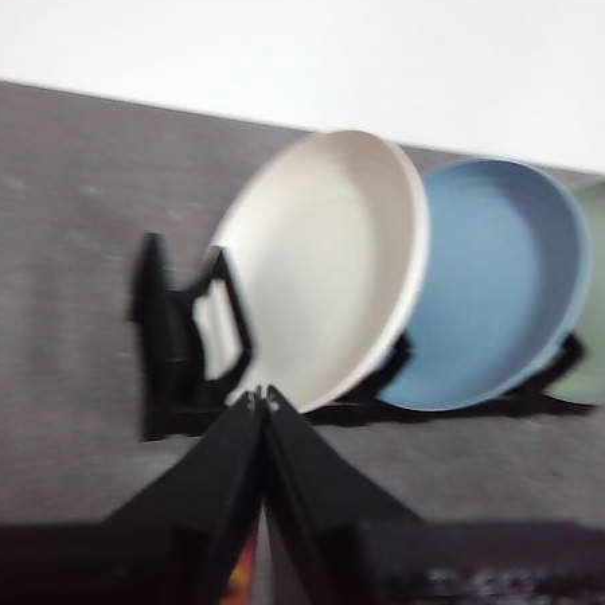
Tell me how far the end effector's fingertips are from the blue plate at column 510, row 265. 37 centimeters
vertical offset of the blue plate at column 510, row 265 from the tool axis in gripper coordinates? down: 8 centimeters
